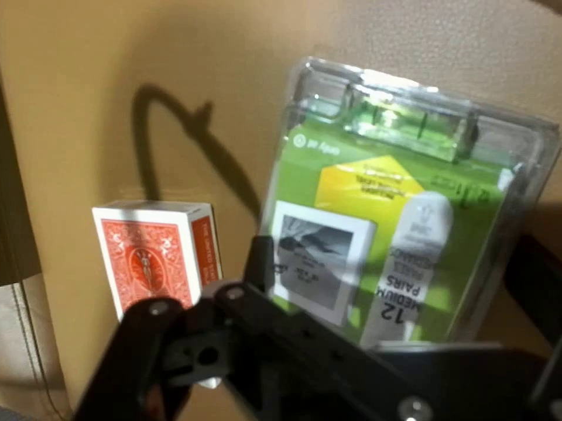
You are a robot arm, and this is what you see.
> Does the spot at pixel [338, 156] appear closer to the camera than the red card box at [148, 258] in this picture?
yep
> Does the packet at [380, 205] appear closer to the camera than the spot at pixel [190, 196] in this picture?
yep
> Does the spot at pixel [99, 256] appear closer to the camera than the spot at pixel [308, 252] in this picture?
nope
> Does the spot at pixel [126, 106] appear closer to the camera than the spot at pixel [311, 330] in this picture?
nope
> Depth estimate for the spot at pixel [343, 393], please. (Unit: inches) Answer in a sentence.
The photo places the spot at pixel [343, 393] at a depth of 2.9 inches.
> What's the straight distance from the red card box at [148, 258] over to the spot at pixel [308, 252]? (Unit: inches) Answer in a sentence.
The actual distance between the red card box at [148, 258] and the spot at pixel [308, 252] is close to 3.7 inches.
